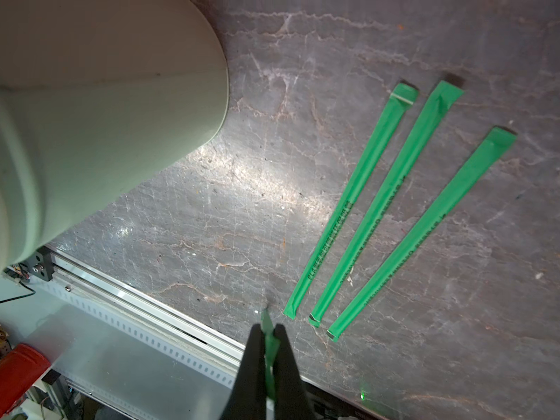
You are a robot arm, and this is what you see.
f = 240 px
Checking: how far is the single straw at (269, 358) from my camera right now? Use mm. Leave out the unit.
80
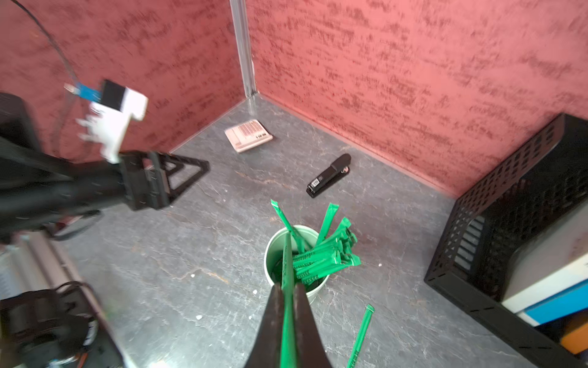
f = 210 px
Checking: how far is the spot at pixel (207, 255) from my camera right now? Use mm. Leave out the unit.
480
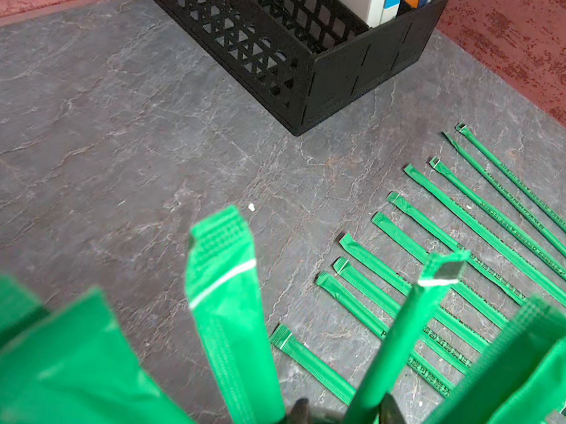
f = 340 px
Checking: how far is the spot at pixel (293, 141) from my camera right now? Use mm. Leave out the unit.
359
